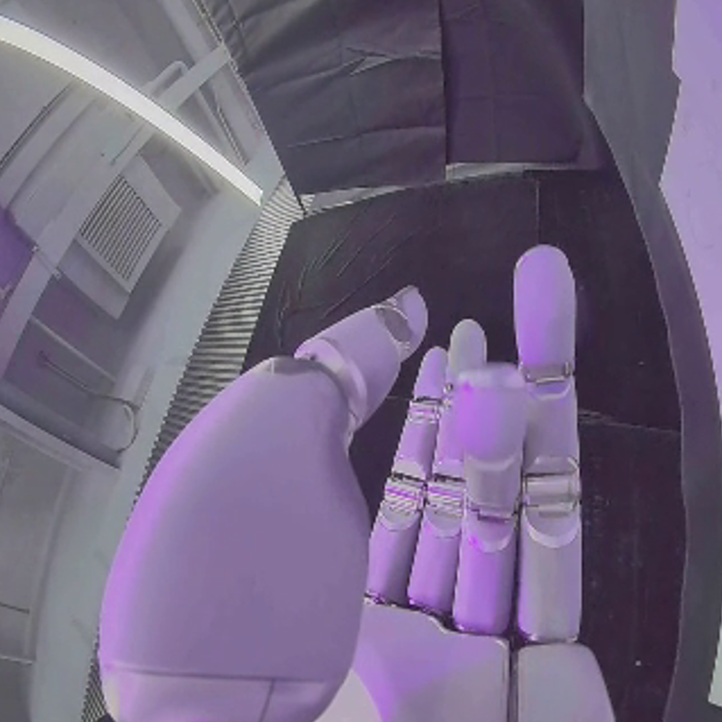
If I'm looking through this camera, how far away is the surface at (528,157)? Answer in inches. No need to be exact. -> 45
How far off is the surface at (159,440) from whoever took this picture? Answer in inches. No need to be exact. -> 46
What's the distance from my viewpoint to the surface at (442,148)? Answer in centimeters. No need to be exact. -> 118
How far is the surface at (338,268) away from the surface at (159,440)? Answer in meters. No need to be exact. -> 0.97
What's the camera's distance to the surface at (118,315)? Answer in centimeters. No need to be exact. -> 151
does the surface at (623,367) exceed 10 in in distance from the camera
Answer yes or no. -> yes
